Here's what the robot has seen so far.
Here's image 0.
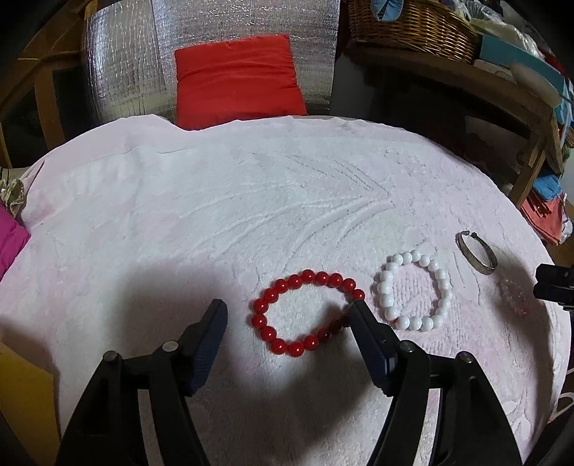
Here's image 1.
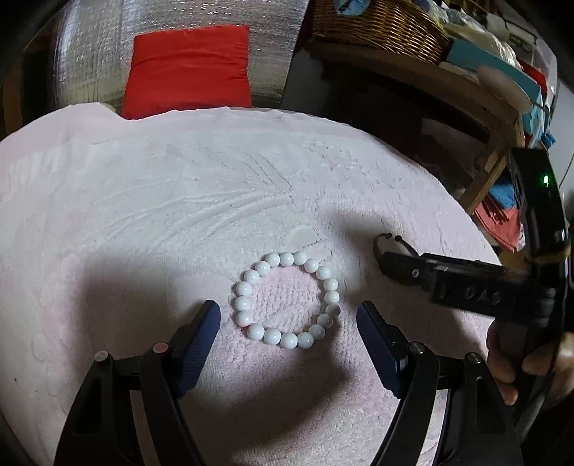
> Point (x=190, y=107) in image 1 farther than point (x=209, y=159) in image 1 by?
24.0 cm
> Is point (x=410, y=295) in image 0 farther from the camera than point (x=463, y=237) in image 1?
No
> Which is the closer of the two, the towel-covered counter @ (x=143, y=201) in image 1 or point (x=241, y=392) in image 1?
Point (x=241, y=392) in image 1
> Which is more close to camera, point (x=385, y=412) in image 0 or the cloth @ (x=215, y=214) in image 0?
Point (x=385, y=412) in image 0
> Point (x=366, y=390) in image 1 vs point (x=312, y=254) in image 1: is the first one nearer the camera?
Yes
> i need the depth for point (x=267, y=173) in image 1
23.0 cm
